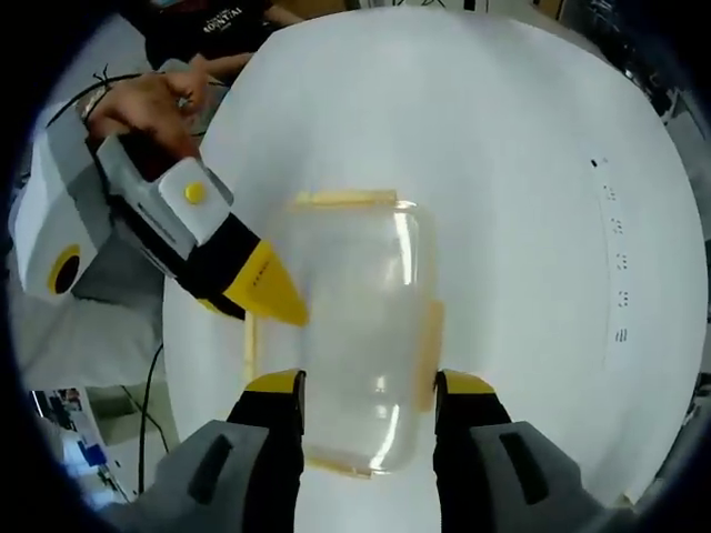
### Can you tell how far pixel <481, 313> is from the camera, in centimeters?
Approx. 17.5 cm

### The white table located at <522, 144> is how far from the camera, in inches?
Approx. 7.2 in

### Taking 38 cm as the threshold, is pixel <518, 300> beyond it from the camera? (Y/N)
N

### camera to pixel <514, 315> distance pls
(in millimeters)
Approx. 168 mm

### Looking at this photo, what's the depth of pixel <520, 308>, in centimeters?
Approx. 16.7 cm

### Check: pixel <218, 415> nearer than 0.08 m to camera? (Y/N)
N

